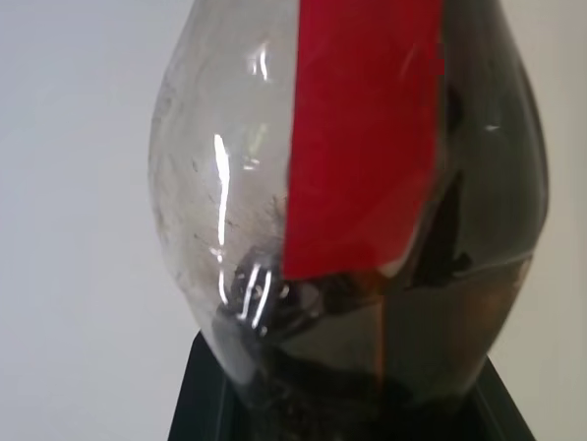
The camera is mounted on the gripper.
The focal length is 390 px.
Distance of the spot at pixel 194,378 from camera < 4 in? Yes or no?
Yes
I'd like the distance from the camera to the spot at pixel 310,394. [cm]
5.6 cm
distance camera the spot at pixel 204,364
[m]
0.064 m
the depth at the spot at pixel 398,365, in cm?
6.4 cm
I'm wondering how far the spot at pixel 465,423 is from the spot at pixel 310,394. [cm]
3.3 cm
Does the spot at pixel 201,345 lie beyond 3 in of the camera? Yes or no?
No
